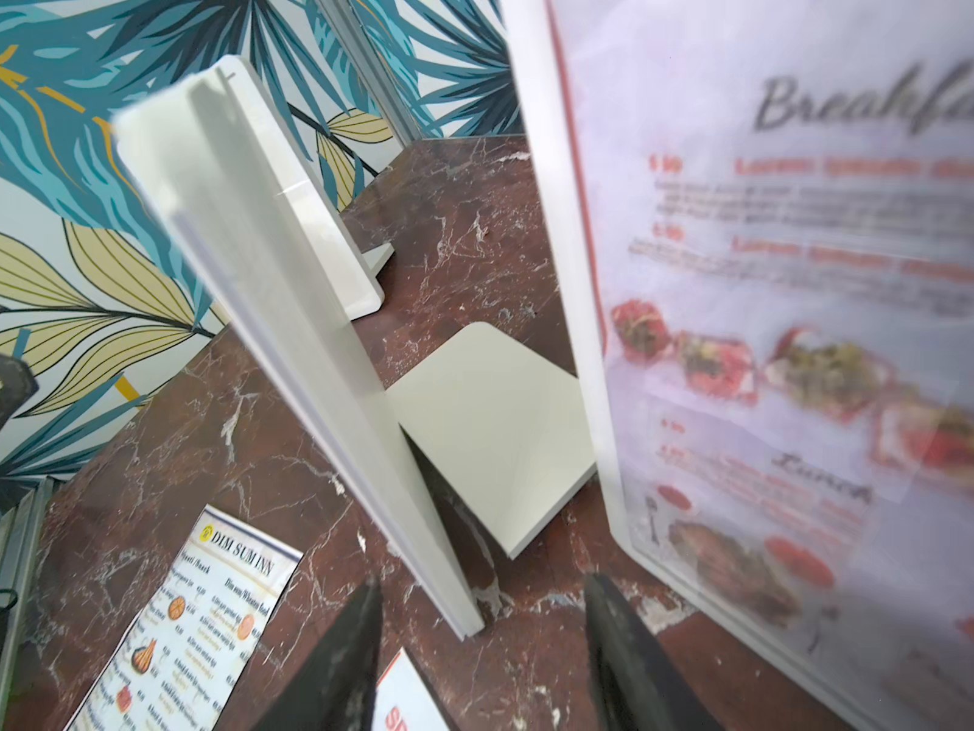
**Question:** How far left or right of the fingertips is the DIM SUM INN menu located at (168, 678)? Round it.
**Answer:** 21 centimeters to the left, more or less.

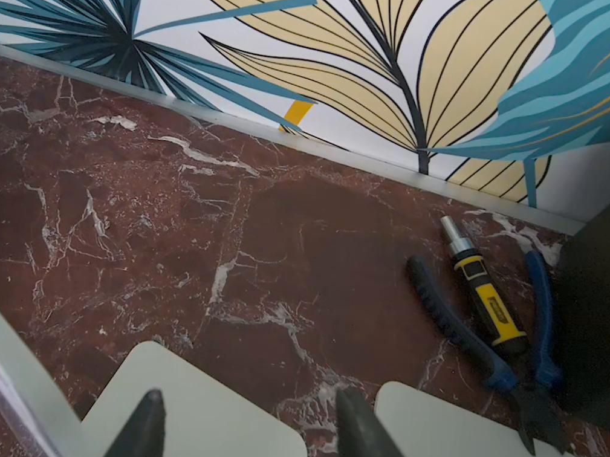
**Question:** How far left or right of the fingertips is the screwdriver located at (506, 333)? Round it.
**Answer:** 20 centimeters to the right, more or less.

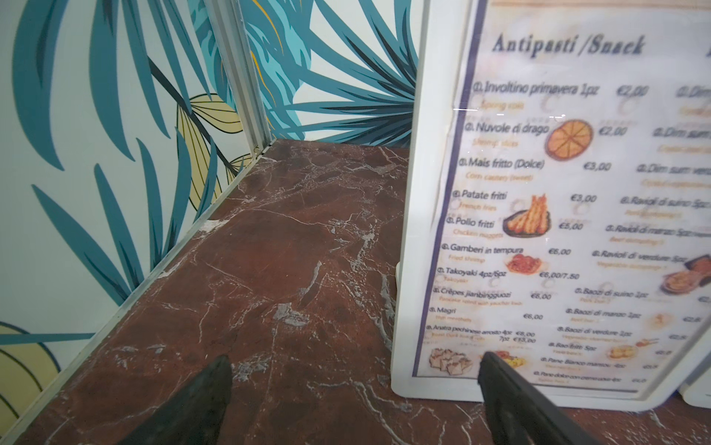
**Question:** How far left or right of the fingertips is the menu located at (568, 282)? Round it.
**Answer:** 10 centimeters to the right, more or less.

